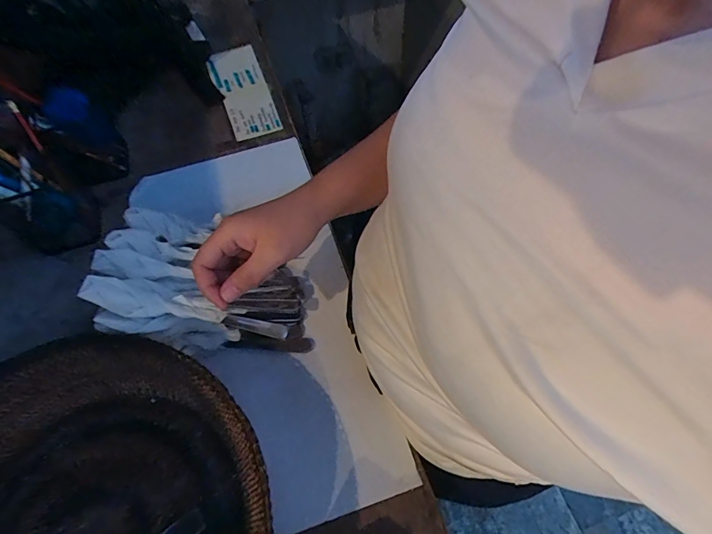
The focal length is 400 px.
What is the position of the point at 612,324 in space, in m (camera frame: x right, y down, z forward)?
(0.087, 0.020, 0.135)

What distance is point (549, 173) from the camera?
150 millimetres

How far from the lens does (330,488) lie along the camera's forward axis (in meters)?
0.347

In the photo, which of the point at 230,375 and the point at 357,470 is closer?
the point at 357,470

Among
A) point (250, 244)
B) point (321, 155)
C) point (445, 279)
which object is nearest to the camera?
point (445, 279)

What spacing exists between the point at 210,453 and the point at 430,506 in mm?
198

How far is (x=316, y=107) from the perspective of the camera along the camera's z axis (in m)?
1.231

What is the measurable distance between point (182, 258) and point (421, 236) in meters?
0.293

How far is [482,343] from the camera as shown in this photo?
171mm

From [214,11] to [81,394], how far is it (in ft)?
2.145

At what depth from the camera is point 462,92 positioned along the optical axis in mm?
189

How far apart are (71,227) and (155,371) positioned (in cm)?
22.9

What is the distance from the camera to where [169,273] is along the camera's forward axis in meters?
0.397

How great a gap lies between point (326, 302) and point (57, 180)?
13.61 inches

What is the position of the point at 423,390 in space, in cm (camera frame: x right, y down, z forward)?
(4.6, 8.5, 27.0)

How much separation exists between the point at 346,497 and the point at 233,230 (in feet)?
0.816

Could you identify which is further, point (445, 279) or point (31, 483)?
point (31, 483)

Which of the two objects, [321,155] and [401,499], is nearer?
[401,499]

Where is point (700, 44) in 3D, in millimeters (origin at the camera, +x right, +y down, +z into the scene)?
(100, -64, 114)

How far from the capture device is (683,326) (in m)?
0.120

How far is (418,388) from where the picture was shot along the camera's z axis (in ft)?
0.899

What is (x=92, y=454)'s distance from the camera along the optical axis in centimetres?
35.1

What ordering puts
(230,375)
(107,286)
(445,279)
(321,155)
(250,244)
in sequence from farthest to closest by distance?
(321,155)
(230,375)
(107,286)
(250,244)
(445,279)
